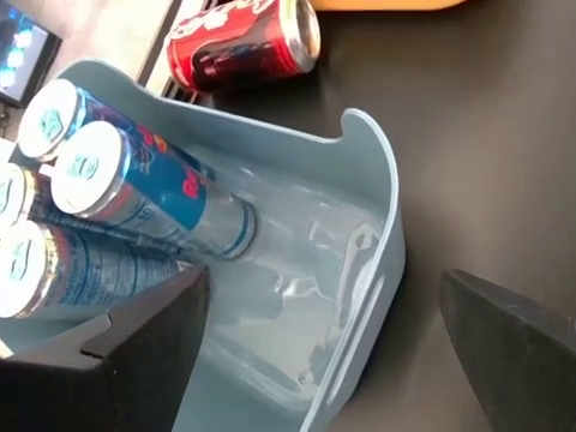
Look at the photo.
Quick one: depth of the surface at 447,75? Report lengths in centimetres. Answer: 27.9cm
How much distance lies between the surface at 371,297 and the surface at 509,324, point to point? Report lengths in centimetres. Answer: 8.6cm
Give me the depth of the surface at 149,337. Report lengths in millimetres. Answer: 71mm
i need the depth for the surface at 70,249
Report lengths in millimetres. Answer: 218mm
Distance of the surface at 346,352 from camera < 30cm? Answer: Yes
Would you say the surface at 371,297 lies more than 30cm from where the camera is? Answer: No
